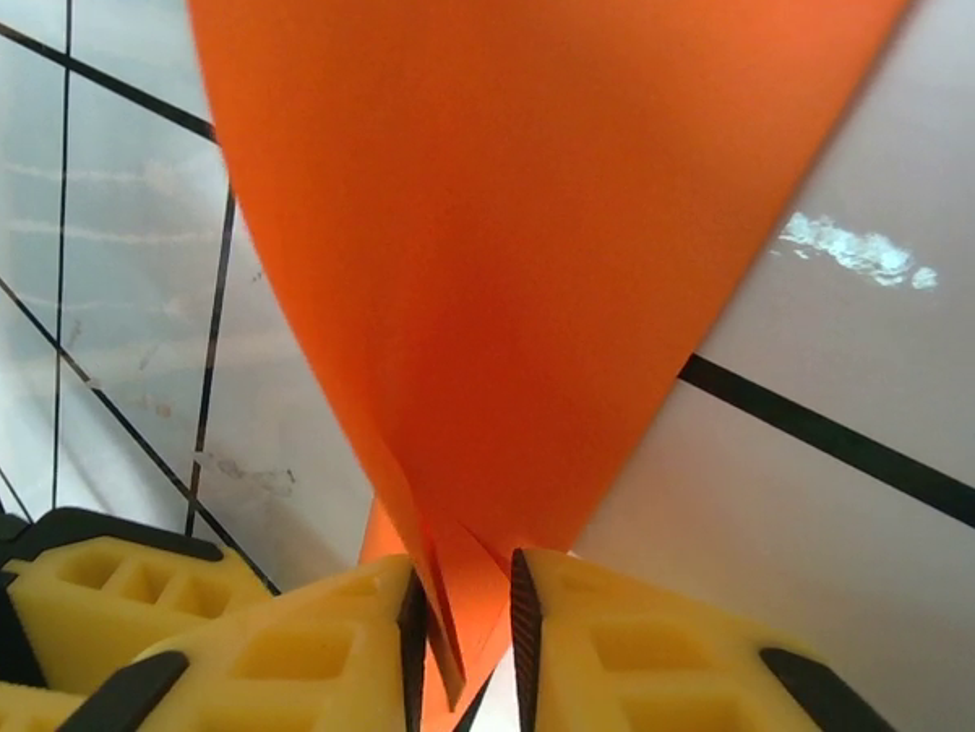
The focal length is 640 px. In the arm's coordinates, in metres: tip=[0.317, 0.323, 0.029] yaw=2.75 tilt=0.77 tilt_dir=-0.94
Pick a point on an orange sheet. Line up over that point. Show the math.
Orange sheet: pixel (515, 167)
Spot straight below the gripper: (469, 585)
Offset right in the image ≈ 0.004 m
Offset up in the image ≈ 0.060 m
Image right, in the arm's axes = (cos(yaw), sin(yaw)) = (cos(2.75), sin(2.75)) = (-0.924, 0.382)
Image up, in the arm's axes = (-sin(yaw), cos(yaw)) = (-0.382, -0.924)
Move = offset right × image right + offset up × image up = 0.004 × (-0.924, 0.382) + 0.060 × (-0.382, -0.924) = (-0.027, -0.054) m
New position = tip + move = (0.317, 0.323) + (-0.027, -0.054) = (0.290, 0.269) m
Length of the move = √((-0.027)² + (-0.054)²) = 0.060 m
Already lined up (within 0.02 m)? 0.060 ≥ 0.02, so no
